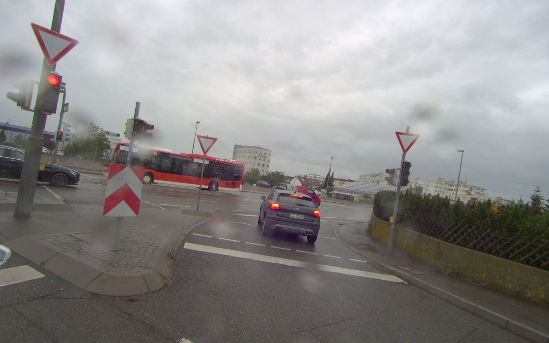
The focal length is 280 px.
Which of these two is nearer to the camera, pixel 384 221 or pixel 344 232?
pixel 384 221

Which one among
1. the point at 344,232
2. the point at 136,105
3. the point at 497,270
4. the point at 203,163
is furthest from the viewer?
the point at 203,163

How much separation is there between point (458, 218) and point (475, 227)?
22.8 inches

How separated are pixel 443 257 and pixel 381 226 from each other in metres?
4.31

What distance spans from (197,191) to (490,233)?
20.0 metres

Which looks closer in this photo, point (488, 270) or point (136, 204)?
point (136, 204)

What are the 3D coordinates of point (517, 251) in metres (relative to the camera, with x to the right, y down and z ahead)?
(5.29, 1.53, 6.16)

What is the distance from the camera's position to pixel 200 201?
1701cm

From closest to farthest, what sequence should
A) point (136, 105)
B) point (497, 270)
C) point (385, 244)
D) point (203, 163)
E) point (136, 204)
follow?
1. point (136, 204)
2. point (497, 270)
3. point (136, 105)
4. point (385, 244)
5. point (203, 163)

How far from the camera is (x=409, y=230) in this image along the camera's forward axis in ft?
31.8

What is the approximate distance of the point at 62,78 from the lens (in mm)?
6218

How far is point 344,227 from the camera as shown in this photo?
15924mm

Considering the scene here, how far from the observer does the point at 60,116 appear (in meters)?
6.40

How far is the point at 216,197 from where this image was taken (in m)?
21.5

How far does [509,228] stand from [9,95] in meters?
11.2

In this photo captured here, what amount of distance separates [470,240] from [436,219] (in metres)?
1.30

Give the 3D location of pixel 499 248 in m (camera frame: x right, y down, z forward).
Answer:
(5.13, 1.52, 6.45)

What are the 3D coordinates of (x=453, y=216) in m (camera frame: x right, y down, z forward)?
(4.90, 0.99, 7.78)

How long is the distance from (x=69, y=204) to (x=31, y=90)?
4.17 meters

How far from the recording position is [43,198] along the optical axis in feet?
27.5

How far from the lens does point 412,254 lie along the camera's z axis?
9.18 m

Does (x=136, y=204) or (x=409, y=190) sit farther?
(x=409, y=190)

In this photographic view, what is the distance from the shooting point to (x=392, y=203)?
11151mm
